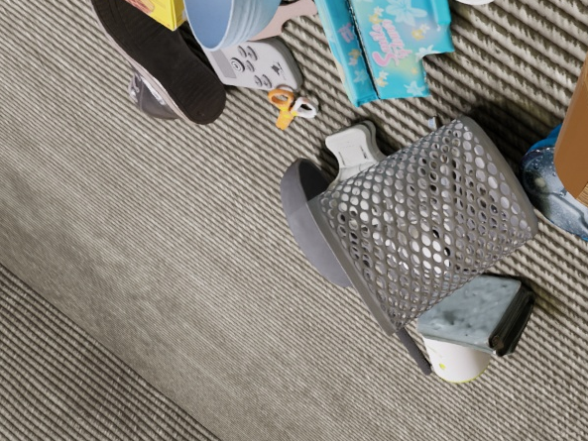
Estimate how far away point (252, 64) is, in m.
1.099
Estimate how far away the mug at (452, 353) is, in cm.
121.7
